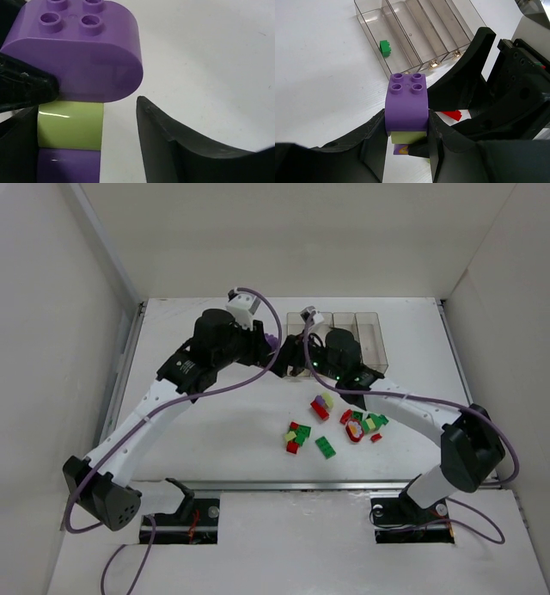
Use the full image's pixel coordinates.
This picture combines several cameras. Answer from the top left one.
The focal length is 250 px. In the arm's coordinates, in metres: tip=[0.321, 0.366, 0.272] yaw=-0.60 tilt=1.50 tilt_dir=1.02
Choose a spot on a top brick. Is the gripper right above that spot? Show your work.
Top brick: at (81, 44)
Spot straight below the gripper: (92, 102)
Gap right in the picture: about 0.030 m, ignoring height (the point only appears left of the landing spot because of the viewpoint)
Gap up in the picture: about -0.005 m, ignoring height (the point only appears above the landing spot because of the viewpoint)
Picture right, in the arm's axes = (cos(yaw), sin(yaw)) = (cos(-0.60), sin(-0.60)) = (0.825, -0.565)
Picture up, in the arm's axes = (-sin(yaw), cos(yaw)) = (0.565, 0.825)
Move = gap right * picture right + gap up * picture up = 0.030 * (0.825, -0.565) + (-0.005) * (0.565, 0.825) = (0.022, -0.021) m
Goal = tip + move = (0.321, 0.366) + (0.022, -0.021) = (0.343, 0.345) m
Length of the move = sqrt(0.022^2 + (-0.021)^2) = 0.030 m
Lined up (within 0.02 m)? 0.030 >= 0.02, so no
